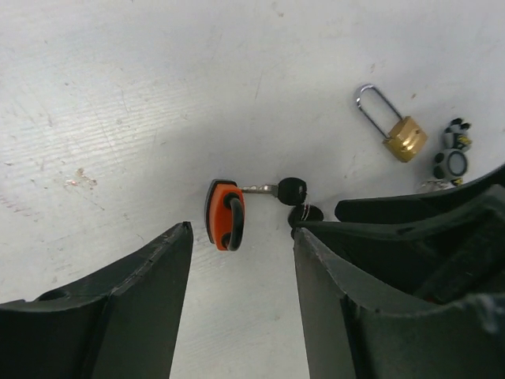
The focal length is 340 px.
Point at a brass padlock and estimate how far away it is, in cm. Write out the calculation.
Pixel: (404, 141)
Edges: (357, 91), (418, 152)
Size in the image = √((418 - 357)² + (152 - 91)²) = 86 px
True size ≈ 7.2 cm
Distance from the camera = focal length · true size / size in the image = 340 · 7.2 / 86 = 28.5 cm
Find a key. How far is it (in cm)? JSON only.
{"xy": [288, 191], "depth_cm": 26.7}
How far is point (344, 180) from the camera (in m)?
0.29
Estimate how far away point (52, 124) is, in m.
0.23
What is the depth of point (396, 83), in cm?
28.4
